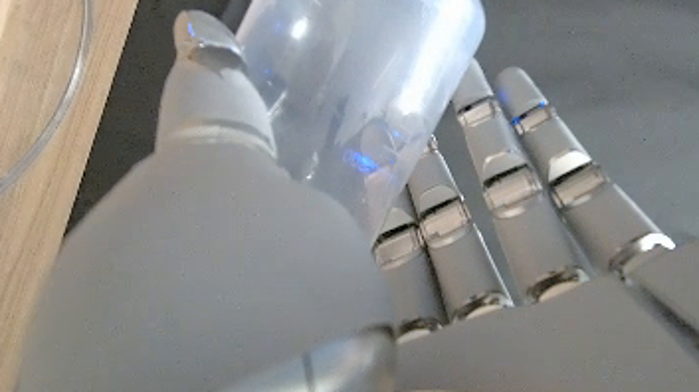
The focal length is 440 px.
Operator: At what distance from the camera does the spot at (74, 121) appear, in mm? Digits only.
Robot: 478
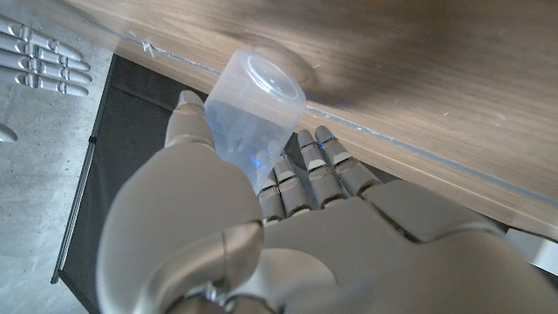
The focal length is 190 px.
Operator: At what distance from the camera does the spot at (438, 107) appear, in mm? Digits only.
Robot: 113
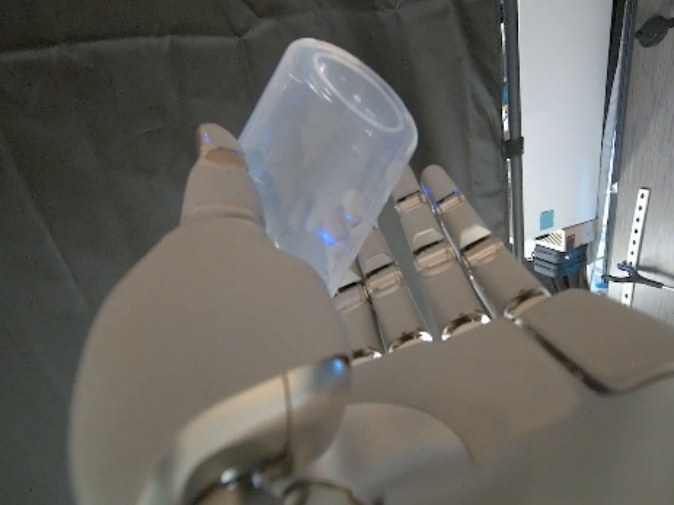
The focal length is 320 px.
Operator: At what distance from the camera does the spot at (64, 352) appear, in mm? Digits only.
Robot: 511
